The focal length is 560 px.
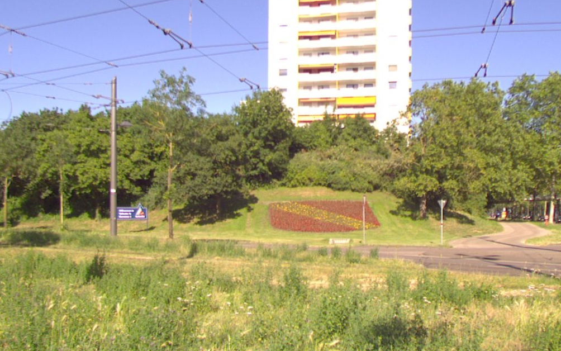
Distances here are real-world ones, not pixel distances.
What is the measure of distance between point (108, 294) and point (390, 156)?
52.2 m

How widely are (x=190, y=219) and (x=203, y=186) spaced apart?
23.1ft

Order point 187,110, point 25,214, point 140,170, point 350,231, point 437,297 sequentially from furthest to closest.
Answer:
1. point 25,214
2. point 140,170
3. point 350,231
4. point 187,110
5. point 437,297

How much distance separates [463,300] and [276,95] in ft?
154

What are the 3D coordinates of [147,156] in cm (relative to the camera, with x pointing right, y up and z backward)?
(-1321, 183, -5642)

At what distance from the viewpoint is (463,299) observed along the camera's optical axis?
26.9ft

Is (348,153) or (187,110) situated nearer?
(187,110)

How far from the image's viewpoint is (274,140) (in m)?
59.4

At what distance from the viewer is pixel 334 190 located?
5355 cm

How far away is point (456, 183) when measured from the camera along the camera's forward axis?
45997 mm

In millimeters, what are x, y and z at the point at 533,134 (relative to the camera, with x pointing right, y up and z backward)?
(33171, 5233, -72168)

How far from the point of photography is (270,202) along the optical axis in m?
51.4

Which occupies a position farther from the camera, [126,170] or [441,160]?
[126,170]

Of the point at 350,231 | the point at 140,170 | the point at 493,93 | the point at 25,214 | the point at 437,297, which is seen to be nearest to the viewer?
the point at 437,297

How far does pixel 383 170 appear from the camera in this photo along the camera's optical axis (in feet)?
175

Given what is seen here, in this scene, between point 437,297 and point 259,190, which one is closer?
point 437,297

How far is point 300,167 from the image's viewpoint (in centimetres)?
5412

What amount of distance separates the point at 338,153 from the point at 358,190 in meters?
5.42

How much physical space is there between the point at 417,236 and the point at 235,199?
60.7 ft

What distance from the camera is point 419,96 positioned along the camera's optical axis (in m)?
46.2

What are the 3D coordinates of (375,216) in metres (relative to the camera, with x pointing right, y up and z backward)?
(8.22, -3.41, -47.68)

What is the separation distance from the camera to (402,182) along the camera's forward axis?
45255 millimetres

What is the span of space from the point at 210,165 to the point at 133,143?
1573 centimetres
